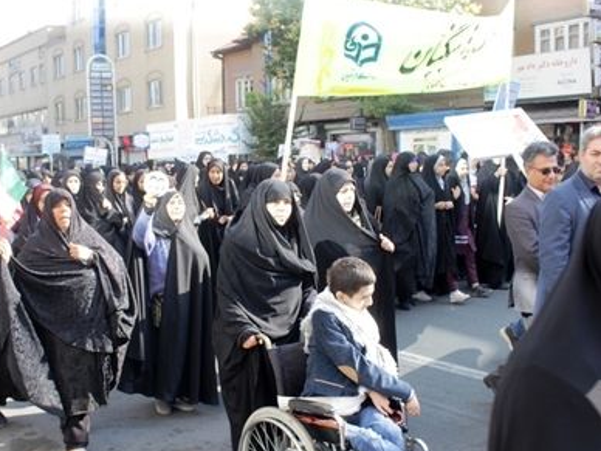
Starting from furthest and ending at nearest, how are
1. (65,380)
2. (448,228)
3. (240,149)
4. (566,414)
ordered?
(240,149)
(448,228)
(65,380)
(566,414)

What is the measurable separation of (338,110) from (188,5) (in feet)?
35.1

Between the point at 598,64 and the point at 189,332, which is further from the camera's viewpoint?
the point at 598,64

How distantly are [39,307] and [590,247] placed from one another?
3.83 metres

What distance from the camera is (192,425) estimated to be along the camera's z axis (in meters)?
5.40

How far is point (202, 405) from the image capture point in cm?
589

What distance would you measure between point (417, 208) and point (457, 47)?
2233 mm

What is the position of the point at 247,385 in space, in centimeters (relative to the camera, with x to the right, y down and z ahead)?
(-28, 83, 419)

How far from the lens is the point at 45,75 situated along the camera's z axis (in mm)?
46559

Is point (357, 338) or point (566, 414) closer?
point (566, 414)

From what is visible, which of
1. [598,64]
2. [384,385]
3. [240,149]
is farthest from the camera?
[240,149]

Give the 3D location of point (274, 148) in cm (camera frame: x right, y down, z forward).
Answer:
(-87, -260, 2734)

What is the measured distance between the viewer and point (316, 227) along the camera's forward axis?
19.3ft

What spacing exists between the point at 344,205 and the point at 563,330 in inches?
163

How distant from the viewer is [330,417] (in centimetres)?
344

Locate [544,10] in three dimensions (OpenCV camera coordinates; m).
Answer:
(6.50, -5.75, 22.42)

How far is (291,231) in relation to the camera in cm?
471

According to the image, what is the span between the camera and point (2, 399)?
5.30 metres

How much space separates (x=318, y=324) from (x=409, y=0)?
18803mm

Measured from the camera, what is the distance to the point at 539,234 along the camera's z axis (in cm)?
431

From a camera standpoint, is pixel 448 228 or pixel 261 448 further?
pixel 448 228

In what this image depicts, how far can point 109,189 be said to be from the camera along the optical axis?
919cm

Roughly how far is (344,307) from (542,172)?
2127 millimetres
